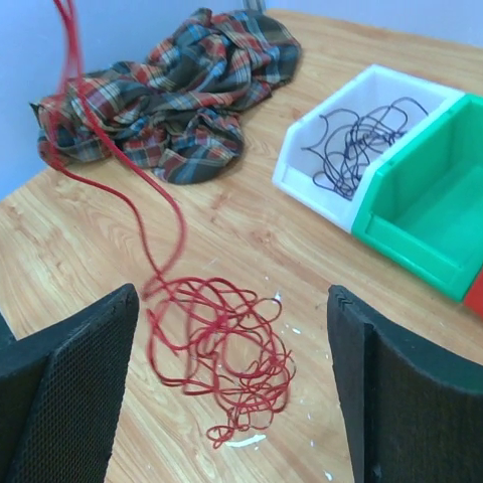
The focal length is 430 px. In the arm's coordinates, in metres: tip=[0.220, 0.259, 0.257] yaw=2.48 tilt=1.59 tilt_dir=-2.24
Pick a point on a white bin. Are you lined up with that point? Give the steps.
White bin: pixel (380, 86)
Going straight down, the gripper lands at: (319, 472)
Error right in the image ≈ 0.121 m
Error up in the image ≈ 0.380 m
Image right, in the arm's axes = (cos(yaw), sin(yaw)) = (cos(2.48), sin(2.48)) = (-0.789, 0.614)
Image up, in the arm's axes = (-sin(yaw), cos(yaw)) = (-0.614, -0.789)
Move = error right × image right + error up × image up = 0.121 × (-0.789, 0.614) + 0.380 × (-0.614, -0.789) = (-0.329, -0.226) m
Target = tip + move = (0.220, 0.259) + (-0.329, -0.226) = (-0.109, 0.033) m
Distance to move = √((-0.329)² + (-0.226)²) = 0.399 m
Lined up (within 0.02 m)? 0.399 ≥ 0.02, so no
